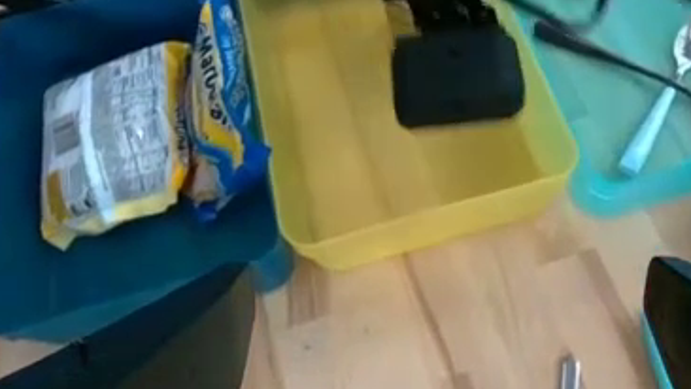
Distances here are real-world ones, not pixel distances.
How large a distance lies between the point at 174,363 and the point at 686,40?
1.570 ft

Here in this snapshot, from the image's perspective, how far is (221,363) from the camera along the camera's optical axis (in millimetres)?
93

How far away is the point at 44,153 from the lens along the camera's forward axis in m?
0.463

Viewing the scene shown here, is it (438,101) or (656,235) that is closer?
(438,101)

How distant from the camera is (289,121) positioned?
1.577ft

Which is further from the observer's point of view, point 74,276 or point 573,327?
point 74,276

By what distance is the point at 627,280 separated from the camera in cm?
38.2

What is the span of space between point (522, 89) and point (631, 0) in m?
0.277

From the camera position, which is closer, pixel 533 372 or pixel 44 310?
pixel 533 372

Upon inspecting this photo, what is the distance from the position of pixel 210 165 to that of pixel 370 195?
112 mm

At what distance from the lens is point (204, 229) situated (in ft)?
1.472

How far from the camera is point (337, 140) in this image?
0.468 meters

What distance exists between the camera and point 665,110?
1.384 ft

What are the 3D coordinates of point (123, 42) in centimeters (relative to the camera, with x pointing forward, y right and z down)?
(51.8, -17.9, -12.4)

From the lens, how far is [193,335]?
0.084 m

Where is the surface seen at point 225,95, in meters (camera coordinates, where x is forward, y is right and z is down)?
(0.396, -0.074, -0.063)

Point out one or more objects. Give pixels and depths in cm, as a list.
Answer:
- yellow tray (374, 182): 44.6 cm

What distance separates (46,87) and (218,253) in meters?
0.204
